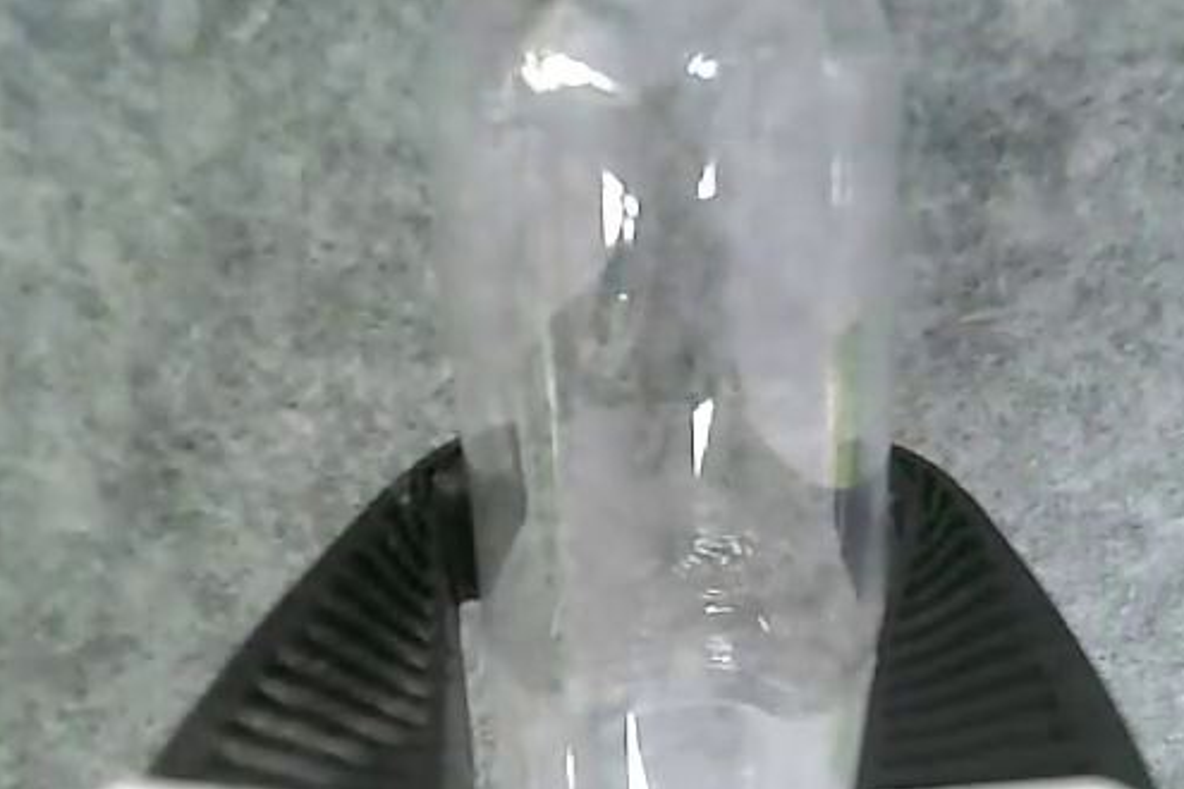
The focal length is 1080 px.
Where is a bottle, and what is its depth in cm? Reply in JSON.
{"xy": [663, 104], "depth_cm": 11.8}
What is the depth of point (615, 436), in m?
0.13
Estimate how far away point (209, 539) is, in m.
0.13
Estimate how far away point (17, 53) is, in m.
0.11
